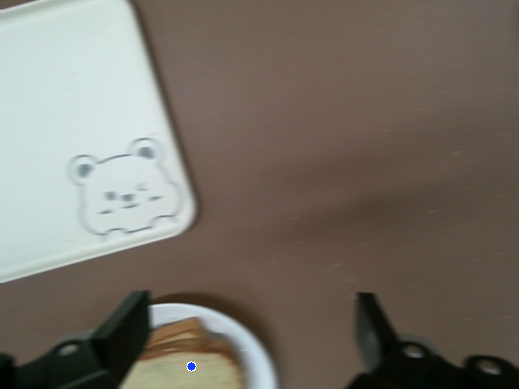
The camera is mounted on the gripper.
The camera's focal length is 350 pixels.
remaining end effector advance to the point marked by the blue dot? Roughly 178 millimetres ahead of the tips.
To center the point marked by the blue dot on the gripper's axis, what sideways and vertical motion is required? 78 millimetres to the left and 161 millimetres down should do it.
